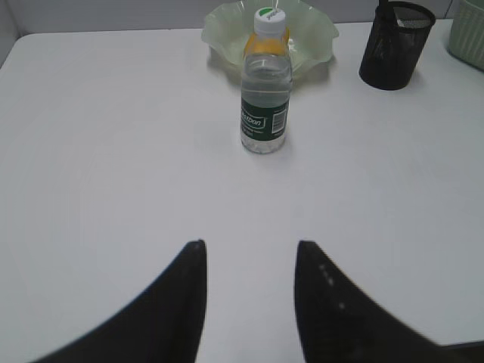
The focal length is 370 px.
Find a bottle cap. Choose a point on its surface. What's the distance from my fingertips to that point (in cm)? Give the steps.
Where the fingertips would meet: at (249, 266), depth ≈ 12.0 cm
Bottle cap: at (269, 19), depth ≈ 36.5 cm
Ahead = object depth − fingertip depth = 36.5 − 12.0 = 24.5 cm
Right of the fingertips ≈ 2.5 cm
Down from the fingertips ≈ -17.7 cm
Total distance = √(ahead² + right² + down²) = √(24.5² + 2.5² + (-17.7)²) = 30.3 cm
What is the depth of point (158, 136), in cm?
49.5
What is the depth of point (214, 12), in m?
0.612
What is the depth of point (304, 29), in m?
0.631
